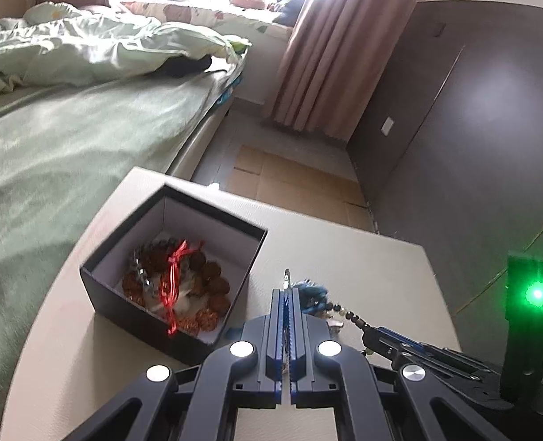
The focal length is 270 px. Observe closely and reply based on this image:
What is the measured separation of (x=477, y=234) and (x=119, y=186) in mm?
832

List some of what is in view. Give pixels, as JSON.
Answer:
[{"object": "red cord", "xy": [173, 281]}, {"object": "box", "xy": [144, 307]}]

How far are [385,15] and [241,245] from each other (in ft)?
5.367

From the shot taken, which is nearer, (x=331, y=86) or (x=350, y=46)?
(x=350, y=46)

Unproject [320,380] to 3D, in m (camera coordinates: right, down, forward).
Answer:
(0.014, 0.046, 0.067)

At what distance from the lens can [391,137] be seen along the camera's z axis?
123.2 cm

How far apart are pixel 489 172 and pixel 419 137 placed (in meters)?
0.445

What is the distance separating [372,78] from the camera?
1.414 meters

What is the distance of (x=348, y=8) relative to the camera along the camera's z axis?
3.639 ft

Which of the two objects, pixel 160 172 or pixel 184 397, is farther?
pixel 160 172

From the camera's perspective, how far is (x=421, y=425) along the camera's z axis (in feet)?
0.139

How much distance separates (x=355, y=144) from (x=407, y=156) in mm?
630

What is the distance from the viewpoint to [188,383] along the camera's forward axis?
0.068 meters

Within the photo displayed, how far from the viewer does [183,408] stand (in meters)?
0.061

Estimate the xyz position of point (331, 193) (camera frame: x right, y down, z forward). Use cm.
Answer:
(29.4, -13.2, 131.2)

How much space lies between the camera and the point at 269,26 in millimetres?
1340

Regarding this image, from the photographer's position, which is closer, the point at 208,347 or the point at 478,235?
the point at 208,347

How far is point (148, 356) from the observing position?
0.560 ft
